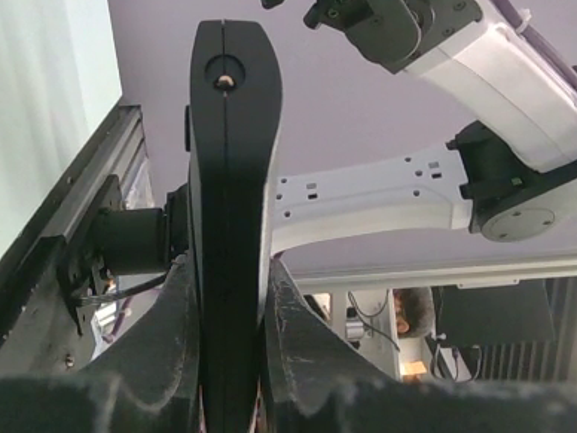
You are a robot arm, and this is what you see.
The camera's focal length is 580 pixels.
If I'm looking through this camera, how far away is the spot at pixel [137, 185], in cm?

75.0

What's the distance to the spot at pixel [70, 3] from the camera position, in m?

0.527

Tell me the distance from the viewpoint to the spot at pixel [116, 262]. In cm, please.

53.5

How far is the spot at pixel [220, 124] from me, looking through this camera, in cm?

7.9

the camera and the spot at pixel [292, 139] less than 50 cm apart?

no

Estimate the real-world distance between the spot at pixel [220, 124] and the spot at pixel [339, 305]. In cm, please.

107.0

